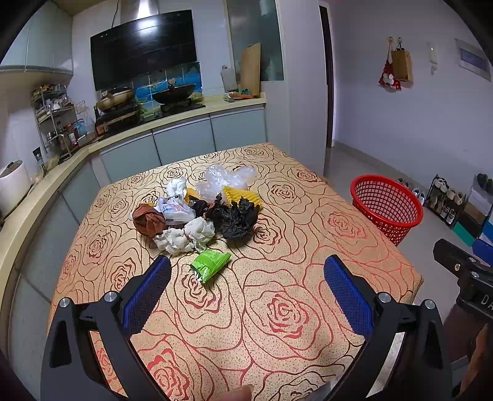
I need the width of the green wrapper. Tell me briefly. It's about 48 mm across.
What distance separates the table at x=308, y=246 from the green wrapper at x=209, y=263? Tell me briefly. Close to 149 mm.
